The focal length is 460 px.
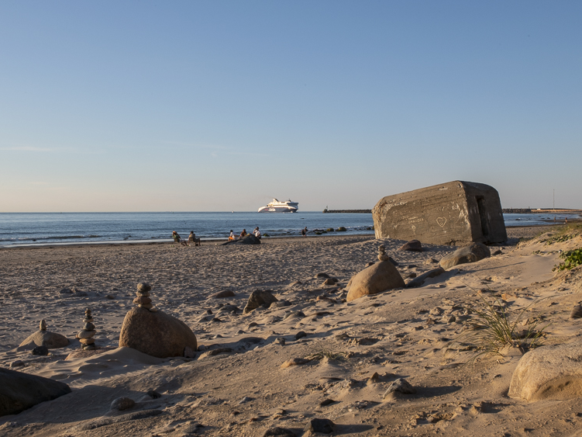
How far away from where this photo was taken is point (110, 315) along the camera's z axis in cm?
855

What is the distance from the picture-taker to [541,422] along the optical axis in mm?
2465

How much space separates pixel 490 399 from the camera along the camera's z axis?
2.90m

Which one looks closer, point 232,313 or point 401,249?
point 232,313

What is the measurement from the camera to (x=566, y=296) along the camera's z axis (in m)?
5.31

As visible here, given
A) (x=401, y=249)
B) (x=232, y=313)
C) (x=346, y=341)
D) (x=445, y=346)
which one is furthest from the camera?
(x=401, y=249)

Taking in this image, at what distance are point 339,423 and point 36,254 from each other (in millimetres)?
22898

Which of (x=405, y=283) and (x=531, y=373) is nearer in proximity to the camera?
(x=531, y=373)

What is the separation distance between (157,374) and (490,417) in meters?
3.17

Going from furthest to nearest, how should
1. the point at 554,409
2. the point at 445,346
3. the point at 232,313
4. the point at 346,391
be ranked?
the point at 232,313 → the point at 445,346 → the point at 346,391 → the point at 554,409

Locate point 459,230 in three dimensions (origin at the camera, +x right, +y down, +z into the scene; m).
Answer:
(6.77, 0.50, 18.62)

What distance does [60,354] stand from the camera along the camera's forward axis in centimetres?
587

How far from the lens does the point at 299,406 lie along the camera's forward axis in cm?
330

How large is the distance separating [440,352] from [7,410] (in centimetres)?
365

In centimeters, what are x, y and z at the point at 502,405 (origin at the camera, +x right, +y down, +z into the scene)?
(127, 112, 277)

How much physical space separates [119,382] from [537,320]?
4.08 m

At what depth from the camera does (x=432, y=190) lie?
19323 millimetres

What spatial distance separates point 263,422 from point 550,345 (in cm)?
202

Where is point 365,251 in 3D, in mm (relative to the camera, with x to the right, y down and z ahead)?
(2787, 1254, 17276)

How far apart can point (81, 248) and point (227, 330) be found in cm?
2291

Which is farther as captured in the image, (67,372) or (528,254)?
(528,254)

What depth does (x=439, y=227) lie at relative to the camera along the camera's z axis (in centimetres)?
1914

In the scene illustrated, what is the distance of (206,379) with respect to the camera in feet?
14.3
